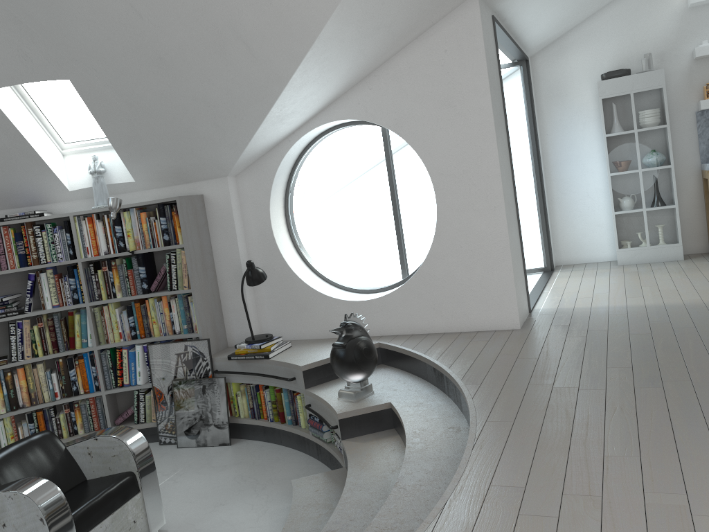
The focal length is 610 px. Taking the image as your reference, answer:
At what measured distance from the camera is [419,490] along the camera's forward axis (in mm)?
2695

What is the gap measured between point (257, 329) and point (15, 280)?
212 cm

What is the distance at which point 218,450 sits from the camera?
193 inches

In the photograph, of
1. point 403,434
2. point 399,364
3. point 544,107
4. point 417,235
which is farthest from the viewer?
point 417,235

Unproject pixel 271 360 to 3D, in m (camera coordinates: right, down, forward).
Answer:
(-0.64, 0.87, 4.73)

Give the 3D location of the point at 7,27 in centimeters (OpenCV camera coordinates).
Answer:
(-216, -137, 381)

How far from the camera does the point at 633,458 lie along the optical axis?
2340mm

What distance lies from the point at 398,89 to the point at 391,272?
2072 cm

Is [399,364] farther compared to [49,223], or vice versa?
[49,223]

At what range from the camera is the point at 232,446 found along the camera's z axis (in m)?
4.94

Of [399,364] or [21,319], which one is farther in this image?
[21,319]

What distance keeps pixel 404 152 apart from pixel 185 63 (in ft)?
127

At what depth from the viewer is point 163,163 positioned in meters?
5.10

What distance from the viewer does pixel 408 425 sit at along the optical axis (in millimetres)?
3454

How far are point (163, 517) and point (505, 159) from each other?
344 cm

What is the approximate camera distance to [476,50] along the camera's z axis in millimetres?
4418

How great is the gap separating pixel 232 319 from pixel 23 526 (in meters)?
2.56

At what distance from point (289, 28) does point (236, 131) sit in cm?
120

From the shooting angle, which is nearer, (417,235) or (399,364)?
(399,364)

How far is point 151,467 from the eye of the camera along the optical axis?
369cm

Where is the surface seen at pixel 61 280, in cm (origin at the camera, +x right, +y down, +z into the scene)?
(-248, 28, 519)

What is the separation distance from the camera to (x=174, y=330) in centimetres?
526

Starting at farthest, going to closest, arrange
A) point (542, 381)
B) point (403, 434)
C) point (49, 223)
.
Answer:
point (49, 223), point (403, 434), point (542, 381)
